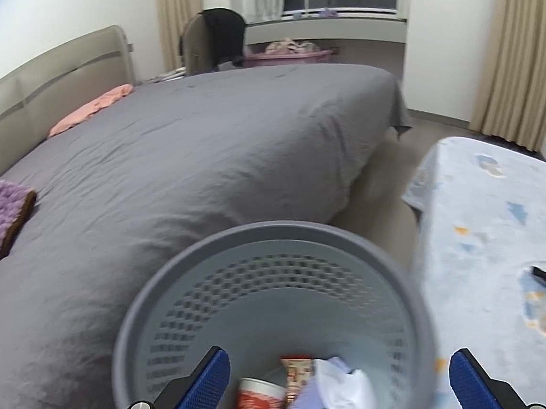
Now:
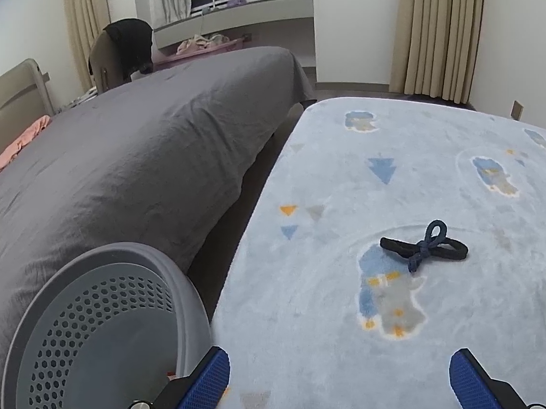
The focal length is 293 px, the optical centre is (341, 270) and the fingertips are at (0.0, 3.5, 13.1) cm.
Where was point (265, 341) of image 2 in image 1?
[470, 326]
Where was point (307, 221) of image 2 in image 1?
[478, 243]
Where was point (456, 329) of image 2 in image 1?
out of view
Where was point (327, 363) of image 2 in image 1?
[511, 346]
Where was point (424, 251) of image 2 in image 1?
out of view
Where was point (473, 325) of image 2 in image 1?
out of view
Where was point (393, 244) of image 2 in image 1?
[541, 272]
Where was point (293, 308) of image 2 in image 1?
[484, 306]
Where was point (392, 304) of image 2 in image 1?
[542, 313]
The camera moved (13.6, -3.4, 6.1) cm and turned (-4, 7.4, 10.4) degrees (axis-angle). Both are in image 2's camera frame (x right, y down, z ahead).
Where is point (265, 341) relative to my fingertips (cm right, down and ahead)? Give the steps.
Match in image 1: (470, 326)
Lens distortion: too large to triangulate
Estimated depth: about 18.7 cm
Right of the camera: about -5.0 cm
Down from the camera: about 4.7 cm
Offset = (right, down, depth) - fingertips = (-5.0, 4.7, 18.7) - (0.0, 3.5, 13.1) = (-5.0, 1.2, 5.6) cm
Between the fingers? no
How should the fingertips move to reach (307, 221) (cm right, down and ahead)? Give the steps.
Match in image 1: (478, 243)
Lens distortion: too large to triangulate
Estimated depth: about 25.9 cm
Right of the camera = (x - centre x) * depth / focal length = (307 - 341) * 25.9 / 293 = -3.0 cm
Down from the camera = (y - centre y) * depth / focal length = (221 - 270) * 25.9 / 293 = -4.3 cm
Offset = (right, down, depth) - fingertips = (-3.0, -4.3, 25.9) - (0.0, 3.5, 13.1) = (-3.0, -7.8, 12.8) cm
Between the fingers? no
